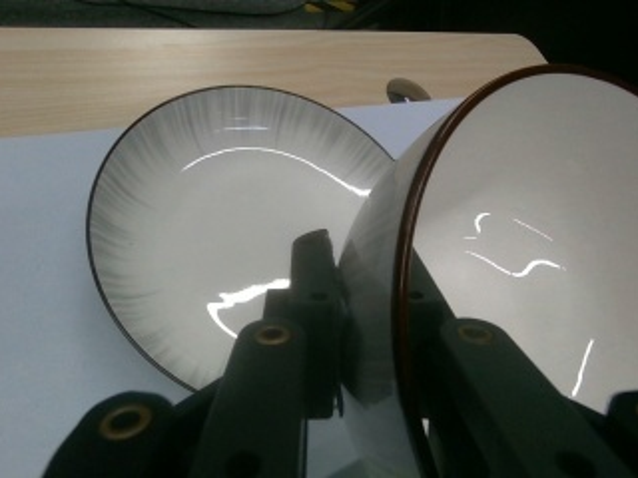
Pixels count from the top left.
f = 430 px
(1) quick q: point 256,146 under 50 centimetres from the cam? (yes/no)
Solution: yes
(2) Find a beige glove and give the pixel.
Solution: no beige glove in view
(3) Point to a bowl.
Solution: 561,259
